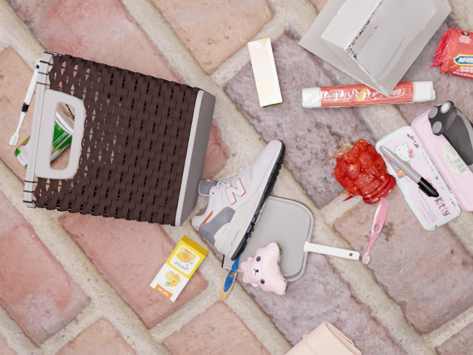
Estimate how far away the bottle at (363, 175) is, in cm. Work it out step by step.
Edges: (342, 145), (377, 202)
Actual size ≈ 12.2 cm
Apparent size = √((377 - 342)² + (202 - 145)²) = 67 px
Focal length ≈ 480 px
Distance from the camera = focal length · actual size / apparent size = 480 · 12.2 / 67 = 87.4 cm
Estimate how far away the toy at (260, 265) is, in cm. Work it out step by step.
Edges: (275, 242), (276, 294)
Actual size ≈ 9.9 cm
Apparent size = √((276 - 275)² + (294 - 242)²) = 52 px
Distance from the camera = focal length · actual size / apparent size = 480 · 9.9 / 52 = 91.4 cm
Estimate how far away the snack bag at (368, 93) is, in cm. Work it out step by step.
Edges: (301, 98), (434, 91)
Actual size ≈ 23.8 cm
Apparent size = √((434 - 301)² + (98 - 91)²) = 133 px
Distance from the camera = focal length · actual size / apparent size = 480 · 23.8 / 133 = 85.9 cm
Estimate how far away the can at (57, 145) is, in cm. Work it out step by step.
Edges: (22, 166), (73, 119)
Actual size ≈ 13.6 cm
Apparent size = √((73 - 22)² + (166 - 119)²) = 69 px
Distance from the camera = focal length · actual size / apparent size = 480 · 13.6 / 69 = 94.6 cm
